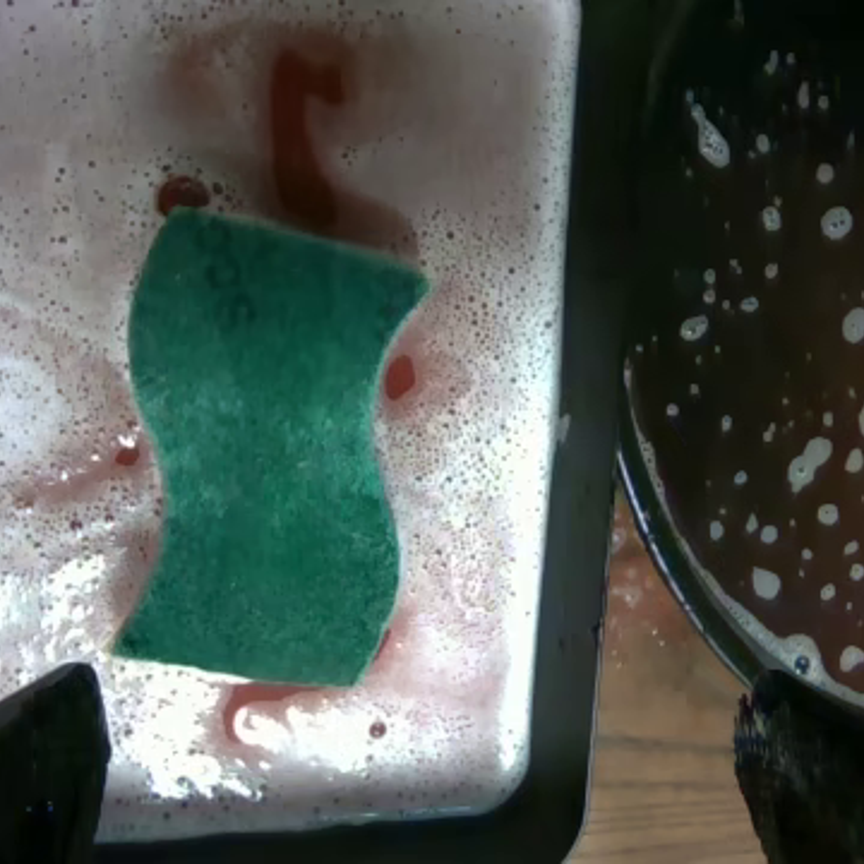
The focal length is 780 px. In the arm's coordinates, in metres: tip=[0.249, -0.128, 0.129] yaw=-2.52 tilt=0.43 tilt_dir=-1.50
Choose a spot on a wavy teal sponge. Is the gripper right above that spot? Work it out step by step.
Wavy teal sponge: pixel (270, 310)
Spot straight below the gripper: (318, 521)
Offset right in the picture ≈ -0.012 m
Offset up in the picture ≈ 0.054 m
Picture right, in the arm's axes = (cos(yaw), sin(yaw)) = (cos(-2.52), sin(-2.52)) = (-0.813, -0.582)
Picture up, in the arm's axes = (-sin(yaw), cos(yaw)) = (0.582, -0.813)
Move = offset right × picture right + offset up × picture up = -0.012 × (-0.813, -0.582) + 0.054 × (0.582, -0.813) = (0.041, -0.037) m
Target = tip + move = (0.249, -0.128) + (0.041, -0.037) = (0.290, -0.165) m
Distance to move = √(0.041² + (-0.037)²) = 0.055 m
Lined up (within 0.02 m)? 0.055 ≥ 0.02, so no
